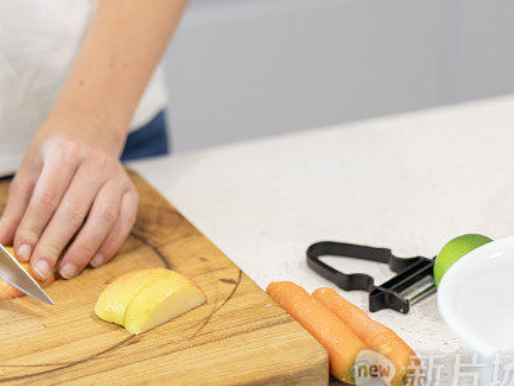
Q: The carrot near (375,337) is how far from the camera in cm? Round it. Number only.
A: 110
